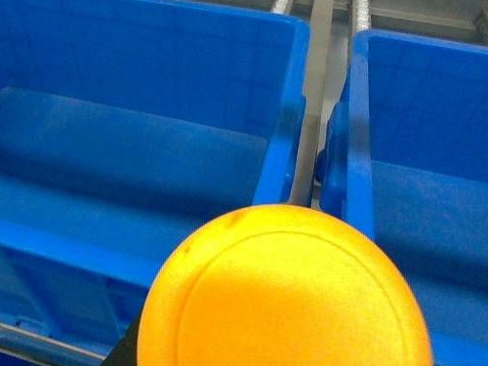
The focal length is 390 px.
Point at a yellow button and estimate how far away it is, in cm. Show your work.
Pixel: (283, 314)
Opposite edges: (143, 305), (418, 305)
Span in the image = 418 − 143 = 275 px
Real span ≈ 5.0 cm
Depth = focal length × real span ÷ span in the image = 390 × 5.0 ÷ 275 = 7.1 cm
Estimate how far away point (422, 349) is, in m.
0.066
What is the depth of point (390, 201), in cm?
44.8
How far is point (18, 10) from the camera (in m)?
0.466
